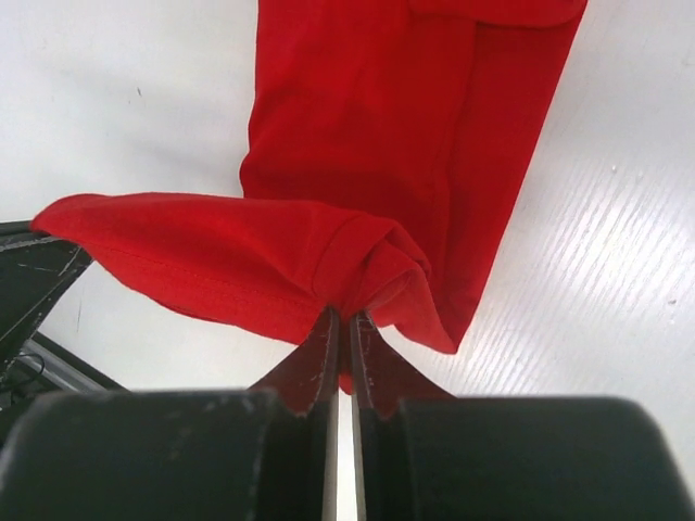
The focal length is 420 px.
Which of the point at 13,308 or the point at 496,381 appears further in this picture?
the point at 496,381

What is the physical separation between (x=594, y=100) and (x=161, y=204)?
217 millimetres

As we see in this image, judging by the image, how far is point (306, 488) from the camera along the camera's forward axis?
0.201ft

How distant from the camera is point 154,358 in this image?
1.251 ft

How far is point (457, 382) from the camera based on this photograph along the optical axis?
0.907 feet

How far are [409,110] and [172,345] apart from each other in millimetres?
278

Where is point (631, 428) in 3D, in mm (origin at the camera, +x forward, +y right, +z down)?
(32, 21, 13)

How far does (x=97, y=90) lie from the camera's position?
34.5 cm

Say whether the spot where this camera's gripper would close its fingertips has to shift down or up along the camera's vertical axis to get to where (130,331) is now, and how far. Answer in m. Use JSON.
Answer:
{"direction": "down", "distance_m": 0.048}

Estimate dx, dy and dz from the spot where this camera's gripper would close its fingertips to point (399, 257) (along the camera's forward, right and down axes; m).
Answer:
(0.001, 0.018, -0.018)

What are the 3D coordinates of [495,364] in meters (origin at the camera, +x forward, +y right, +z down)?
(0.265, 0.089, 0.065)

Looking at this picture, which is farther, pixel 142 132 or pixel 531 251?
pixel 142 132

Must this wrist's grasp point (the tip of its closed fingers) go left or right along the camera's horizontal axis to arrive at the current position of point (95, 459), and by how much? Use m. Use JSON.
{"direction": "left", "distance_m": 0.018}

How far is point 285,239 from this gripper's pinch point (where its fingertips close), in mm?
34

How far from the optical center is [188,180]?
12.96 inches

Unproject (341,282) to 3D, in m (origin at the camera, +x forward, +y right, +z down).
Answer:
(0.143, -0.003, 0.008)

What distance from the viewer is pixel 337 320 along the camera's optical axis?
0.13 meters

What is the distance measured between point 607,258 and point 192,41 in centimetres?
30.5

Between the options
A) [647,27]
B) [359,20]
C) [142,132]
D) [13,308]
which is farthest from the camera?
[142,132]

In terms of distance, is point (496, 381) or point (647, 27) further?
point (496, 381)

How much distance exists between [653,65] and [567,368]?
16.5cm

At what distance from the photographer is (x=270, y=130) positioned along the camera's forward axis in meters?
0.28

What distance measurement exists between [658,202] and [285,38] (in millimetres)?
230

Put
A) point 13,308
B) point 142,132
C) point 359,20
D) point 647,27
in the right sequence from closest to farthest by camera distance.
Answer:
point 13,308, point 647,27, point 359,20, point 142,132

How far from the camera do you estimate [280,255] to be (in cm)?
15.3

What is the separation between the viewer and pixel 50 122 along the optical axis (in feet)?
1.22

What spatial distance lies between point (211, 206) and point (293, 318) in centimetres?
5.5
